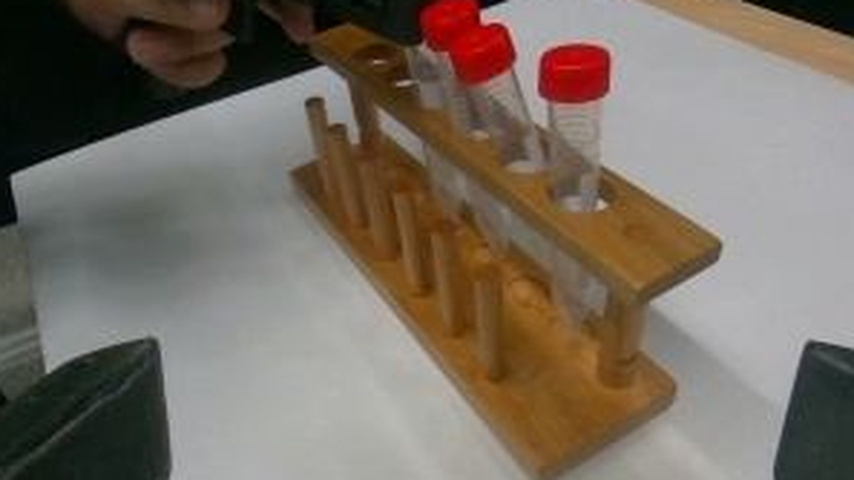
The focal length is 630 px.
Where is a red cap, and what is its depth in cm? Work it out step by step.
Pixel: (576, 64)
Edge pixels: (542, 73), (608, 73)
Apparent size = 608 - 542 = 66 px
True size ~ 1.9 cm
Depth = focal length * true size / apparent size = 630 * 1.9 / 66 = 18.1 cm
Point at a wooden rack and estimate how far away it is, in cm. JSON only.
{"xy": [562, 389], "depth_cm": 24.5}
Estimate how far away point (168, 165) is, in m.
0.43
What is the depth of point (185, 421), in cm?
27.5
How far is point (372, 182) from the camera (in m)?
0.28
